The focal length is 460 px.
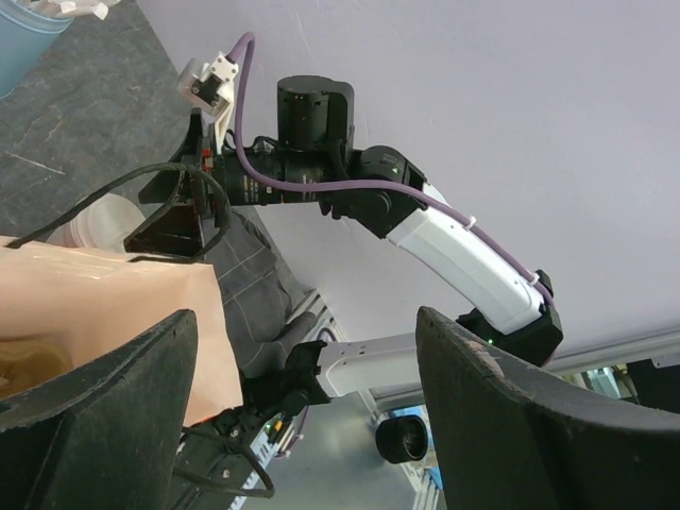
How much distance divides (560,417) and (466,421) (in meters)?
0.04

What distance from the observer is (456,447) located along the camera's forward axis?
0.354ft

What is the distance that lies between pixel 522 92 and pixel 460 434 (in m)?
0.72

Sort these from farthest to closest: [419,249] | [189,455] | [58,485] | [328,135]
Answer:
[189,455], [419,249], [328,135], [58,485]

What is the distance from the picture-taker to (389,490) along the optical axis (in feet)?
3.10

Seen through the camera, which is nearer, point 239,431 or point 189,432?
point 189,432

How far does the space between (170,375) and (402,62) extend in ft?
2.44

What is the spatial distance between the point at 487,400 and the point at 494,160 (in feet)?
2.43

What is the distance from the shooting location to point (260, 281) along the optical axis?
0.74 metres

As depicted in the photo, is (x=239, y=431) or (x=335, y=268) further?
(x=335, y=268)

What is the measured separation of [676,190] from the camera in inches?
27.91

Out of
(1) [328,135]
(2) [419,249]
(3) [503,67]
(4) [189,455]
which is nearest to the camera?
(1) [328,135]

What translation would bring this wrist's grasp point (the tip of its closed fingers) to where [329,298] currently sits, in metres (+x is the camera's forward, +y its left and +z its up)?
(0.831, 0.012, -0.072)

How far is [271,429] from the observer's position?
71.6 centimetres

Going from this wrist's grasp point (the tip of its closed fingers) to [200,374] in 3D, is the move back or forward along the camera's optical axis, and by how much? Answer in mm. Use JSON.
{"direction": "forward", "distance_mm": 179}

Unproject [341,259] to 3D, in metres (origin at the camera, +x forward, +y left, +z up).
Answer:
(0.932, -0.001, -0.010)

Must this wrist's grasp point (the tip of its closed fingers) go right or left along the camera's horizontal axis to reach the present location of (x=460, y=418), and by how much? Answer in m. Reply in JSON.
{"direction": "right", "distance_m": 0.039}

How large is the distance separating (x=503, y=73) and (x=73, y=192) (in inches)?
25.34

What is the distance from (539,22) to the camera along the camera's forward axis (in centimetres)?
68.1

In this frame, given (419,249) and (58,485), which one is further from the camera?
(419,249)

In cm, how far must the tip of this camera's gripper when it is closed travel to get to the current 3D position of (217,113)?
30.0

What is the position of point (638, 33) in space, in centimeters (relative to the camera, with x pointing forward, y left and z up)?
(65.2, -40.6, 30.3)

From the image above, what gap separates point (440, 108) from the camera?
76.7 cm

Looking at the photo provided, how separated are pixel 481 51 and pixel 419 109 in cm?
12.6

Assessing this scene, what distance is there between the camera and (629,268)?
0.77 meters

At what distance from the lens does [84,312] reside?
15.30 inches

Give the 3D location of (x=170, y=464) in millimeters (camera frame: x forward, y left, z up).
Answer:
(116, 44, -54)
